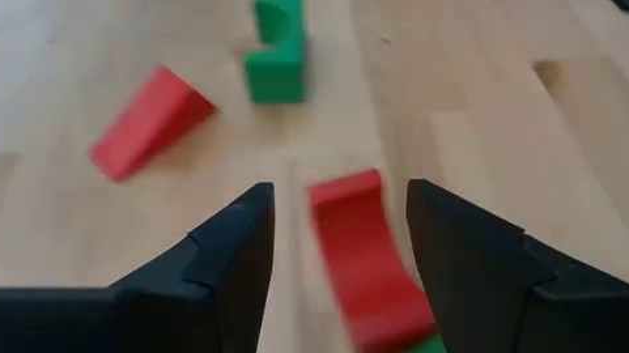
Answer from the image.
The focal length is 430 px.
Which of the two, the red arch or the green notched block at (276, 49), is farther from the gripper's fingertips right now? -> green notched block
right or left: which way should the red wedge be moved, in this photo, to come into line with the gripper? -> right
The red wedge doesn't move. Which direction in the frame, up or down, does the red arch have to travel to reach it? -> up
